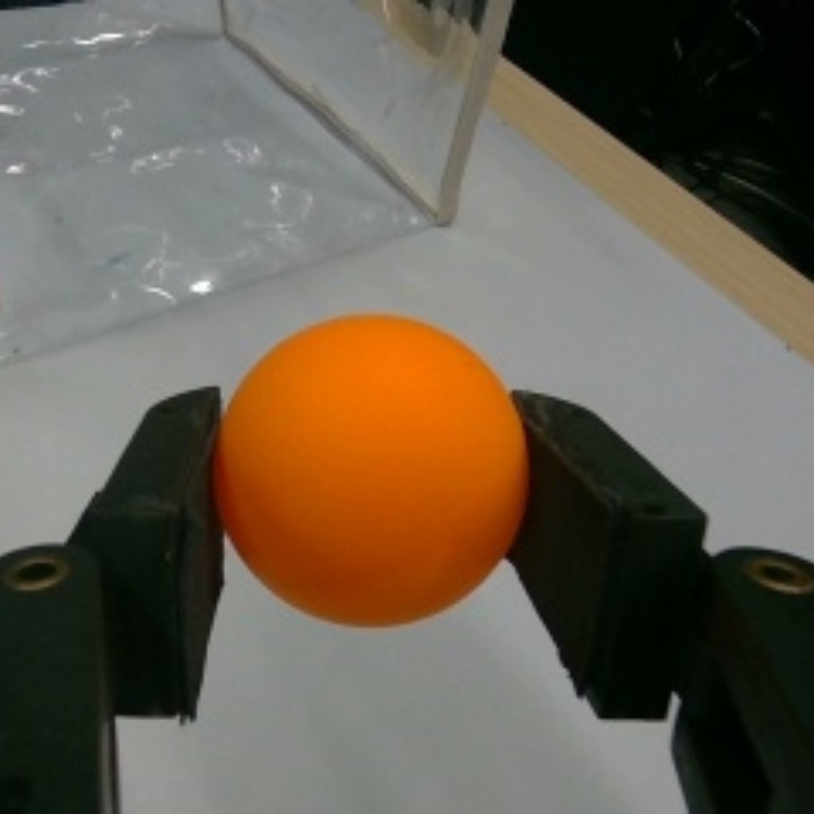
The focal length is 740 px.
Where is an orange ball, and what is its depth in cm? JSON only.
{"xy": [371, 466], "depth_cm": 7.8}
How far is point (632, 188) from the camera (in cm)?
45.5
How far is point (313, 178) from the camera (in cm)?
37.5
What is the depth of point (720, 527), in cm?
27.5
